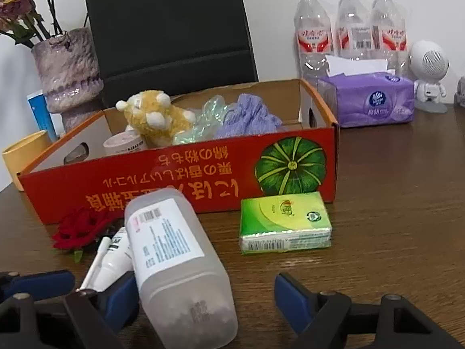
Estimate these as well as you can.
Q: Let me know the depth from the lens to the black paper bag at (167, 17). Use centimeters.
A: 38.7 centimeters
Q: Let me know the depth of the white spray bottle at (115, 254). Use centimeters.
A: 20.2 centimeters
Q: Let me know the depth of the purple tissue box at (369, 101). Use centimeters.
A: 36.1 centimeters
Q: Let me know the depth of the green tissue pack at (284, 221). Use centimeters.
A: 21.0 centimeters
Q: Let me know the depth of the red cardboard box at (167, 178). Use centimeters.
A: 25.8 centimeters
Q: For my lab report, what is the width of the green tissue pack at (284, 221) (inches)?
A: 2.6 inches
